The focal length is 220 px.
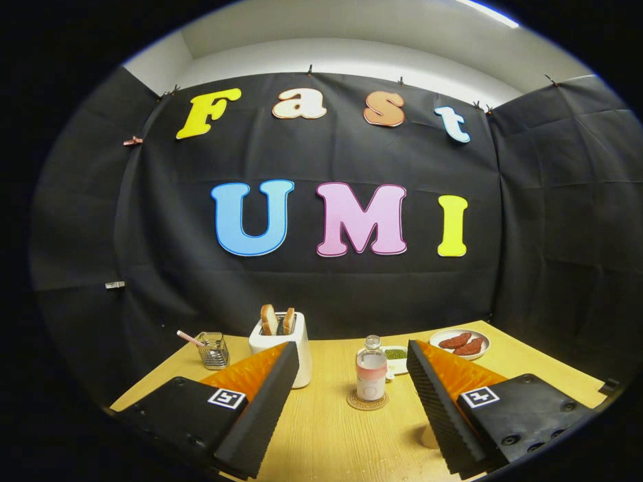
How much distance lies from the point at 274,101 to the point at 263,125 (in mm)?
163

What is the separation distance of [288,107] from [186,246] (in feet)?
2.526

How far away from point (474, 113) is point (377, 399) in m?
1.649

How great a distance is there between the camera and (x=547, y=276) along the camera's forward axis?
2.022 ft

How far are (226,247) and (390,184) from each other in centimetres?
67.7

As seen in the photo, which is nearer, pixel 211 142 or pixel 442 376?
pixel 442 376

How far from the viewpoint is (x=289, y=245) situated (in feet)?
2.594

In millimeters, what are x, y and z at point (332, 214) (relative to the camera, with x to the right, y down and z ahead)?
(38, -108, 807)

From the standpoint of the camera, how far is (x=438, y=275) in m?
0.845

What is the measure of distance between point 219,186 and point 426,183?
836 millimetres

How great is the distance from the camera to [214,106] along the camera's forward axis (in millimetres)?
781

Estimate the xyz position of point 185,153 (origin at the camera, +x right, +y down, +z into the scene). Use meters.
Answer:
(-0.598, -0.428, 0.762)

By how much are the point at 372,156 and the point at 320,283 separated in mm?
606

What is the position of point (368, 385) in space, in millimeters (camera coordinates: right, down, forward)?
(79, 323, 345)

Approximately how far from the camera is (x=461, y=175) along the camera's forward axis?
34.73 inches

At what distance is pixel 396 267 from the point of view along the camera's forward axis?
82.6 cm

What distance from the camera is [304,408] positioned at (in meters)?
0.347

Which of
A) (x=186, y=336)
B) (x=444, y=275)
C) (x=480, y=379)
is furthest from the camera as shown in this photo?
(x=444, y=275)

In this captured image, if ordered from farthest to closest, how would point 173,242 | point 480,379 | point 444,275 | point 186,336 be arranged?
point 444,275 > point 173,242 > point 186,336 > point 480,379

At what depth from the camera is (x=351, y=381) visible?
1.499 feet

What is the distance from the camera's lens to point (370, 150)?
2.759 ft

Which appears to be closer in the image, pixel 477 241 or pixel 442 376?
pixel 442 376

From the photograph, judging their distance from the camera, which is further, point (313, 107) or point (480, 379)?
point (313, 107)
